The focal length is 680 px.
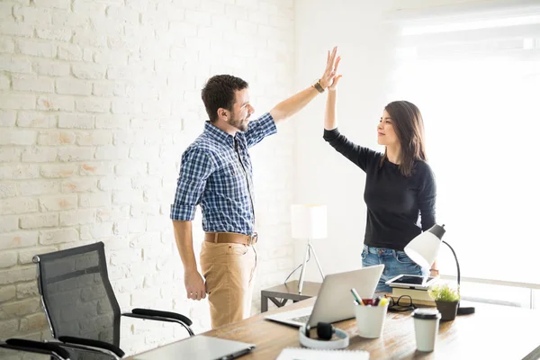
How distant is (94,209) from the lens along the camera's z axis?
11.6ft

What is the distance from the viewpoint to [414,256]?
97.9 inches

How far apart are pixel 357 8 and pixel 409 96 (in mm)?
743

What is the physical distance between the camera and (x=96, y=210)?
354 cm

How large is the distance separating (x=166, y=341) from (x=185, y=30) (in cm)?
185

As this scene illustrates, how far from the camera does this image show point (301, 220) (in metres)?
4.43

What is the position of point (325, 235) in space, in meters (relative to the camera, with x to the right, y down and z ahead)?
(0.37, 0.37, 4.51)

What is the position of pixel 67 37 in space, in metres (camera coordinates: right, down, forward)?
(-1.00, -0.70, 3.36)

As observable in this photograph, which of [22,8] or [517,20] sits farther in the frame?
[517,20]

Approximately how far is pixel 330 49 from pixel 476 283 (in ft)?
6.21

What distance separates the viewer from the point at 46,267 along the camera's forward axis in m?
2.80

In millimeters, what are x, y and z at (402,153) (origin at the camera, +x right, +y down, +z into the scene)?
(641, -128, 3293)

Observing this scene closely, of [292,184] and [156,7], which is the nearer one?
[156,7]

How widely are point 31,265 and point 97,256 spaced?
1.26 ft

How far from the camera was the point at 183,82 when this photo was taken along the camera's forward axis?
13.3ft

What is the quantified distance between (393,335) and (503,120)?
7.70 feet

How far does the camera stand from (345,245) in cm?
488

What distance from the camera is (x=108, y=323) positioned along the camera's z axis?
306 cm

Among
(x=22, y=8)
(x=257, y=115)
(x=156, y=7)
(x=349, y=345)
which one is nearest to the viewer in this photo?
(x=349, y=345)

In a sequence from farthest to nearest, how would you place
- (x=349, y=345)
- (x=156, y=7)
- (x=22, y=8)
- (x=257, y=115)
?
(x=257, y=115), (x=156, y=7), (x=22, y=8), (x=349, y=345)

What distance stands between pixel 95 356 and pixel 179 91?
1.70 metres

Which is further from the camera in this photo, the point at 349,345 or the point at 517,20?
the point at 517,20

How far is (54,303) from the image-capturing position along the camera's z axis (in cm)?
281
